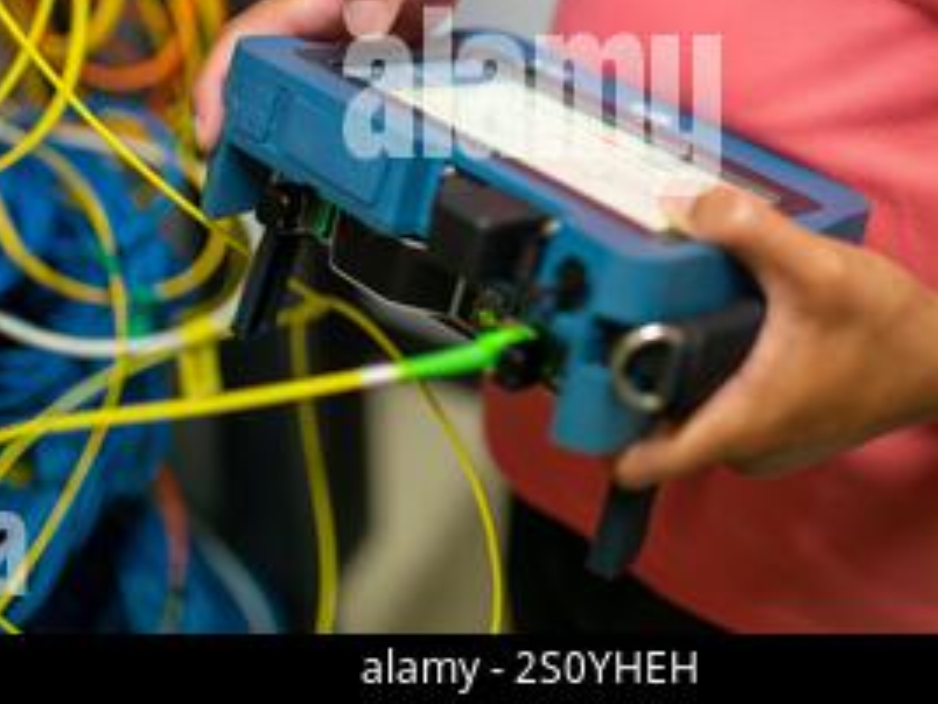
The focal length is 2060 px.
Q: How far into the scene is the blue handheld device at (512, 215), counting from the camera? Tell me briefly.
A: The blue handheld device at (512, 215) has a depth from the camera of 0.713 m.
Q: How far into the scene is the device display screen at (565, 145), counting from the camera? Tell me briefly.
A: The device display screen at (565, 145) has a depth from the camera of 0.775 m.
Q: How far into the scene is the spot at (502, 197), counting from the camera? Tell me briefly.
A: The spot at (502, 197) has a depth from the camera of 0.726 m.
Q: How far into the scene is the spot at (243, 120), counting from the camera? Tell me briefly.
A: The spot at (243, 120) has a depth from the camera of 0.800 m.
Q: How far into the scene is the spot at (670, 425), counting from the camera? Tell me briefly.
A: The spot at (670, 425) has a depth from the camera of 0.705 m.
